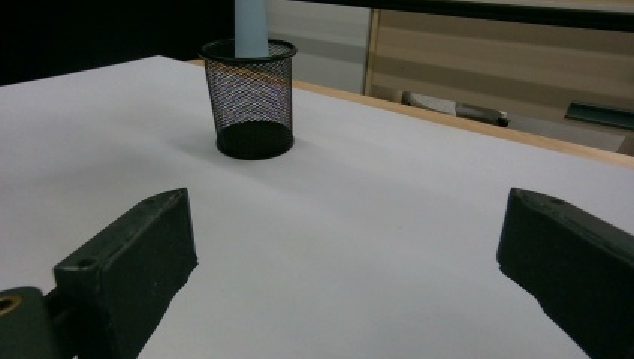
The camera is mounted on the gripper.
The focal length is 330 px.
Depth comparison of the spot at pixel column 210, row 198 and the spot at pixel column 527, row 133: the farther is the spot at pixel column 527, row 133.
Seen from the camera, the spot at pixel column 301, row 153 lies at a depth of 34 cm.
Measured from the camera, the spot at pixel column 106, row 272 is 6 cm away.
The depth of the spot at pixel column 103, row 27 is 108 cm.
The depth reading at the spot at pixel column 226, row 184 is 28 cm.
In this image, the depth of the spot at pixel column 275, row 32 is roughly 168 cm.
